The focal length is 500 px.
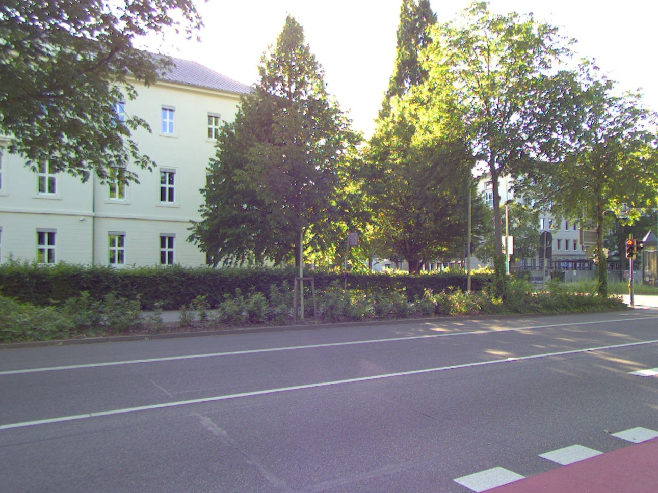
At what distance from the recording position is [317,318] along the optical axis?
14.3 meters

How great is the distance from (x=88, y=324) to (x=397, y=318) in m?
8.60

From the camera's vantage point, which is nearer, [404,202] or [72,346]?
[72,346]

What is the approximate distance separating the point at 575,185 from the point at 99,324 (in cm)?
2028

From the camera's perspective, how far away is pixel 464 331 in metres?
11.8

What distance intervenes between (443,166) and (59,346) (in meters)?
15.4

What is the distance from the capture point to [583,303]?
67.6 feet

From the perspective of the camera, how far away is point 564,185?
21354 millimetres

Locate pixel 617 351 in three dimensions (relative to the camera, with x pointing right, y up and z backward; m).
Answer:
(5.02, -1.76, -8.66)

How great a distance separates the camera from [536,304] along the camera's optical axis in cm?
1920

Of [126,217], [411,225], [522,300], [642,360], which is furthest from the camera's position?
[126,217]

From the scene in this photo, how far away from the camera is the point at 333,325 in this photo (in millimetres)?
13539

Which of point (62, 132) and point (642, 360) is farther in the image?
point (62, 132)

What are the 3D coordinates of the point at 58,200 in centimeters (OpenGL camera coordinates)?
(-1568, 257, -2934)

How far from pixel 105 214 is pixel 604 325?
27.8m

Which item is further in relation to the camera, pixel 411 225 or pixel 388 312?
pixel 411 225

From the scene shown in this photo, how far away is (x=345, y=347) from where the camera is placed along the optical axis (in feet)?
30.3

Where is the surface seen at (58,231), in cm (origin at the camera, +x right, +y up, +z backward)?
(-1571, 84, -2926)

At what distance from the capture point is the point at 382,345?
9.60m

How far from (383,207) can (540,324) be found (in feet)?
48.8

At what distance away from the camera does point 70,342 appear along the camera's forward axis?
33.5 ft

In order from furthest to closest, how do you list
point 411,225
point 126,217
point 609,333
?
point 126,217
point 411,225
point 609,333

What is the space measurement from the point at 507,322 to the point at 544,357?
6357mm
